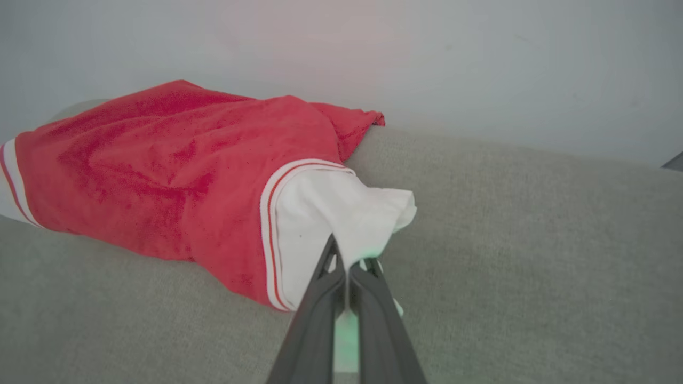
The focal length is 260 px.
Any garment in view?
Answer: Yes
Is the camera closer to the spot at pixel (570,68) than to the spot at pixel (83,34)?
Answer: Yes
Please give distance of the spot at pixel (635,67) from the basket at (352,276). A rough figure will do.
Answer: No basket in view
